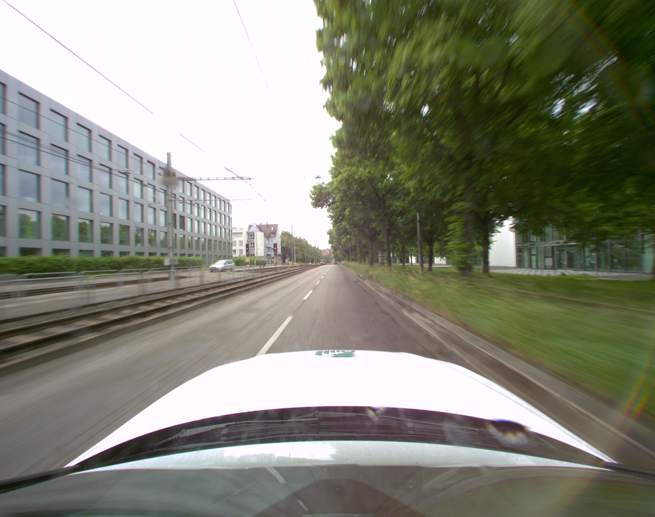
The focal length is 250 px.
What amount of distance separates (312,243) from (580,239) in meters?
51.1

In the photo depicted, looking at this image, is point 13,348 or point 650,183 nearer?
point 13,348

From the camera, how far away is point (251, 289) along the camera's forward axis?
495 inches

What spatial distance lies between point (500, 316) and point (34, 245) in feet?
119

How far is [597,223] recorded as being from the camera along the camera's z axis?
1554cm

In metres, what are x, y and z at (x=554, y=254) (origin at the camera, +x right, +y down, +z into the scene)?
(30.85, -0.40, 34.04)

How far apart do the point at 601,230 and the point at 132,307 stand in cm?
2444

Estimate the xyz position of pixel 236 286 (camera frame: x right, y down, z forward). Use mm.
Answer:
(-6023, 1847, 15492)

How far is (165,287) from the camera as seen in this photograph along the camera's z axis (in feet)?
44.2

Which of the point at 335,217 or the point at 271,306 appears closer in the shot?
the point at 271,306

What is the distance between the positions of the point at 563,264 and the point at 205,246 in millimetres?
61959

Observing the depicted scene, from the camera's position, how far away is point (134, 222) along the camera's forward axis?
114 feet

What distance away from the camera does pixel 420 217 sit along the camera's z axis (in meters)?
24.1

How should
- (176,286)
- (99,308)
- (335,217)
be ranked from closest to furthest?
(99,308), (176,286), (335,217)

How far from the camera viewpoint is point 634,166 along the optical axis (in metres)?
6.27

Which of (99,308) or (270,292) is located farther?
(270,292)

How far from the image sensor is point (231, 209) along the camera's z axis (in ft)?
227

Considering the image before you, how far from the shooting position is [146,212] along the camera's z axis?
36967 mm

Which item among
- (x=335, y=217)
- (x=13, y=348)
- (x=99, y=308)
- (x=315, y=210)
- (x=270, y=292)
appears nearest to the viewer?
(x=13, y=348)

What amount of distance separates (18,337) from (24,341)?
23cm

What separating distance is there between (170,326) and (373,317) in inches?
200

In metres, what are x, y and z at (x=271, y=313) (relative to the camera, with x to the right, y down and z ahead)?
(-1.80, 1.64, 7.29)

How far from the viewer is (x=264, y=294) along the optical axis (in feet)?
36.3
